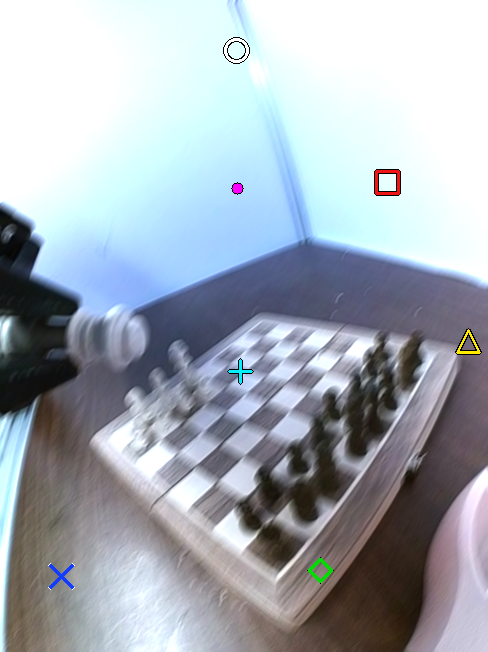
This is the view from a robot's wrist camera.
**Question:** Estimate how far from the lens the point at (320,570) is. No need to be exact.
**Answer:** 17 centimetres or so.

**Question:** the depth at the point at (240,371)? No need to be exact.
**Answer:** It's about 39 centimetres away.

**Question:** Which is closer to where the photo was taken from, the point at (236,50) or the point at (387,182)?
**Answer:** Pretty sure it's the point at (387,182).

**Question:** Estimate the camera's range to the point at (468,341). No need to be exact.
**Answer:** 34 centimetres or so.

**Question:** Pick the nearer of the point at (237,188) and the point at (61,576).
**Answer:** Going with the point at (61,576).

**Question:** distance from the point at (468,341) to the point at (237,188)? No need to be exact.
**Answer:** ~68 centimetres

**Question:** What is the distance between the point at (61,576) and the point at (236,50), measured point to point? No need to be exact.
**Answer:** About 107 centimetres apart.

